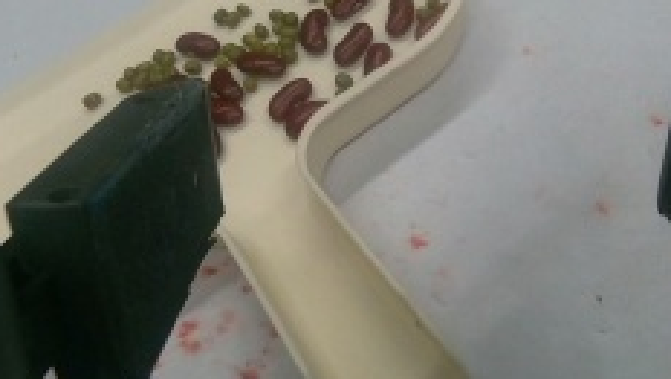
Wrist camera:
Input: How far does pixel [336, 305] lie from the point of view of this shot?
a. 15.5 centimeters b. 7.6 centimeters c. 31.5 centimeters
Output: a.
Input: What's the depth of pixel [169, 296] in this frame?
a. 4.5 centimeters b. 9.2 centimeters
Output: b.
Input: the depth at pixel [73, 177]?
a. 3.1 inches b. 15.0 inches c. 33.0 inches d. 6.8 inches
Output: a.
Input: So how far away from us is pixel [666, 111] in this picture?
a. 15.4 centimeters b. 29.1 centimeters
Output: a.
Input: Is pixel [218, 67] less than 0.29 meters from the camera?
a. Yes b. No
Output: a.
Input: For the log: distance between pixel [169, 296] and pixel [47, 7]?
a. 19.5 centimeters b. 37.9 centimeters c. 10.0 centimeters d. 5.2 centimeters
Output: a.
